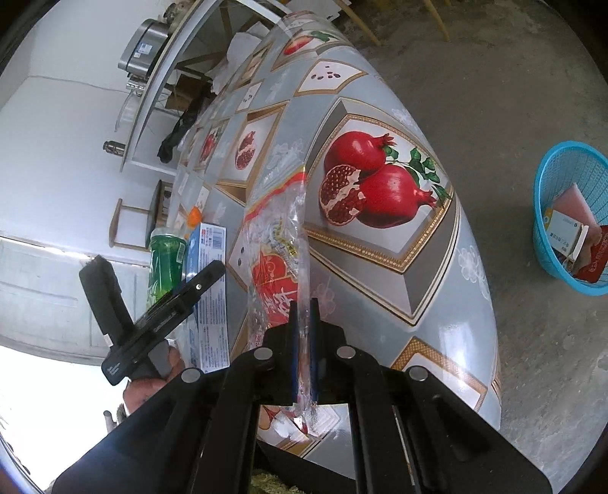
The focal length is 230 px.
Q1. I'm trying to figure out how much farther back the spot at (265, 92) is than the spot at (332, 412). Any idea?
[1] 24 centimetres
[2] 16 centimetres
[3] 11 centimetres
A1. [2]

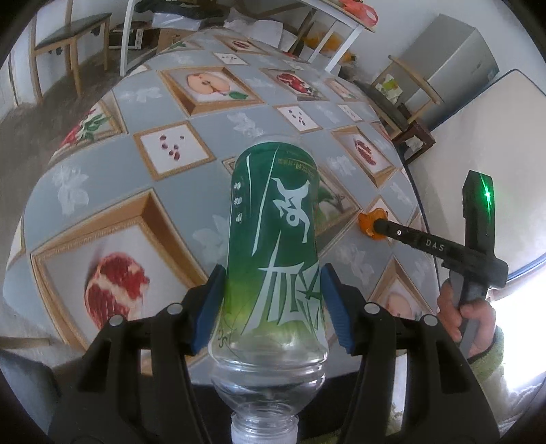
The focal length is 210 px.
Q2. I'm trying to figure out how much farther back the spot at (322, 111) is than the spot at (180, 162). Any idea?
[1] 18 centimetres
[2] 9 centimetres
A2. [1]

